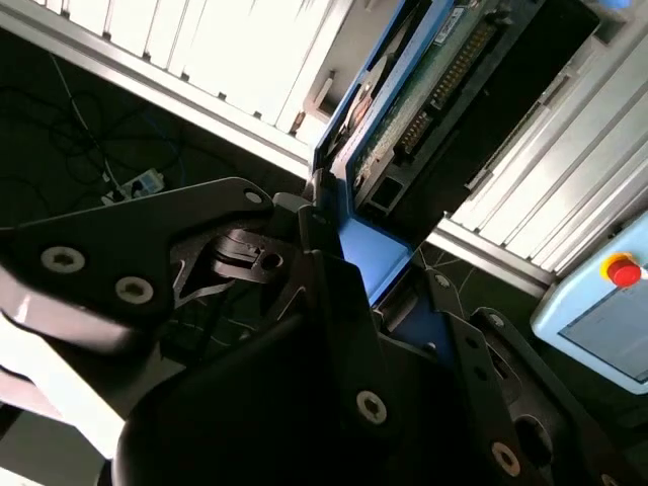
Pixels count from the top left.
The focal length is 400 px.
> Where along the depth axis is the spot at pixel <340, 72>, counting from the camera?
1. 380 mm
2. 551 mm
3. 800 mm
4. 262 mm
1. 380 mm
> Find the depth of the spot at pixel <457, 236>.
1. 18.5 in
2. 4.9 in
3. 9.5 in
1. 18.5 in
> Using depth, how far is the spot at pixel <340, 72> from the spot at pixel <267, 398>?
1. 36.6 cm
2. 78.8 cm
1. 36.6 cm
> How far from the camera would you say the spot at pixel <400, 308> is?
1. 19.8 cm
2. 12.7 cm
2. 12.7 cm
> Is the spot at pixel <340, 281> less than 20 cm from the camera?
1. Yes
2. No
1. Yes
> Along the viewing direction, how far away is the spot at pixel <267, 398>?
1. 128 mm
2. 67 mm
2. 67 mm
